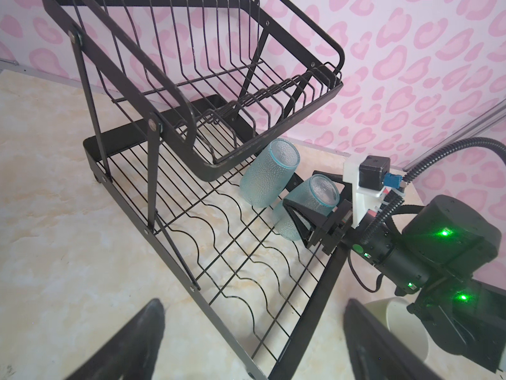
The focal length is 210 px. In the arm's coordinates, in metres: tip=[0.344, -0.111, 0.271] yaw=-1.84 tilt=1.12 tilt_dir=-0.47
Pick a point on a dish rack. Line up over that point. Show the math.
Dish rack: at (200, 218)
Where the gripper would land: (176, 338)
Error right in the picture ≈ 0.005 m
Error up in the picture ≈ 0.160 m
Picture right, in the arm's axes = (cos(yaw), sin(yaw)) = (cos(-1.84), sin(-1.84)) = (-0.266, -0.964)
Picture up, in the arm's axes = (-sin(yaw), cos(yaw)) = (0.964, -0.266)
Move = error right × picture right + error up × picture up = 0.005 × (-0.266, -0.964) + 0.160 × (0.964, -0.266) = (0.153, -0.047) m
New position = tip + move = (0.344, -0.111) + (0.153, -0.047) = (0.497, -0.158) m
Distance to move = √(0.153² + (-0.047)²) = 0.160 m
Already lined up (within 0.02 m)? 0.160 ≥ 0.02, so no
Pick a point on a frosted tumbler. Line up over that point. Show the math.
Frosted tumbler: at (269, 173)
Where the gripper would land: (176, 338)
Error right in the picture ≈ 0.094 m
Error up in the picture ≈ 0.209 m
Picture right, in the arm's axes = (cos(yaw), sin(yaw)) = (cos(-1.84), sin(-1.84)) = (-0.266, -0.964)
Picture up, in the arm's axes = (-sin(yaw), cos(yaw)) = (0.964, -0.266)
Move = error right × picture right + error up × picture up = 0.094 × (-0.266, -0.964) + 0.209 × (0.964, -0.266) = (0.176, -0.146) m
New position = tip + move = (0.344, -0.111) + (0.176, -0.146) = (0.520, -0.257) m
Distance to move = √(0.176² + (-0.146)²) = 0.229 m
Already lined up (within 0.02 m)? 0.229 ≥ 0.02, so no
